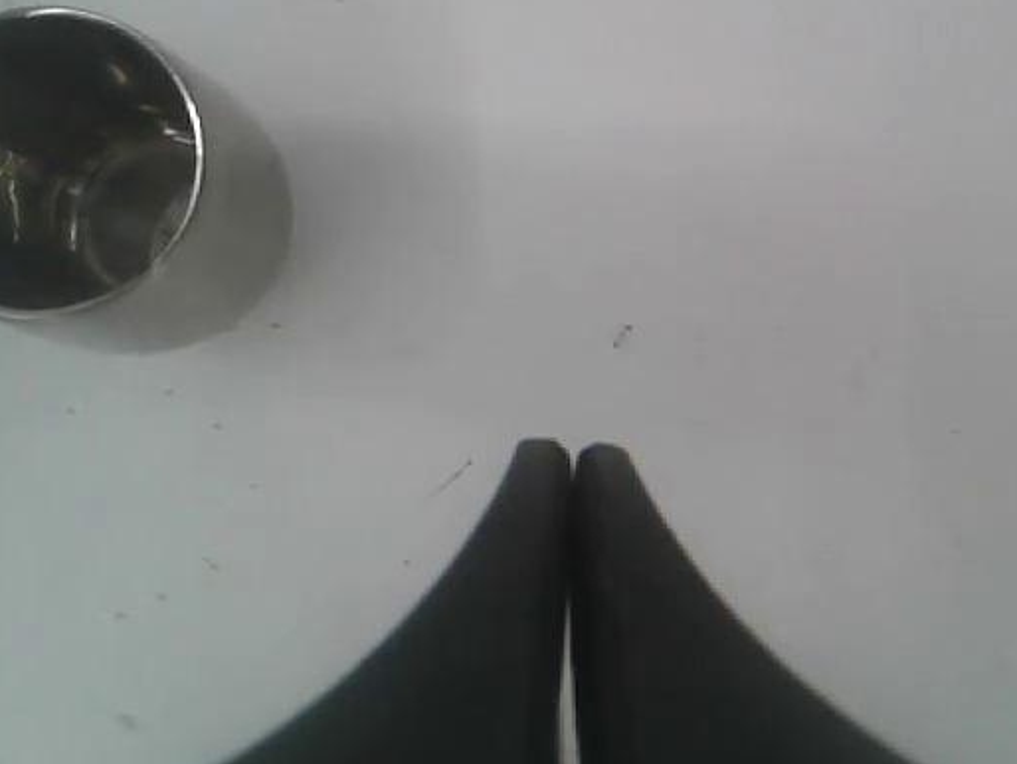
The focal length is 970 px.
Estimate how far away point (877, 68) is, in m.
0.313
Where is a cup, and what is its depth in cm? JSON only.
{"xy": [121, 200], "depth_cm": 29.3}
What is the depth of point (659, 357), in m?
0.296
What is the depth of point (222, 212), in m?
0.234
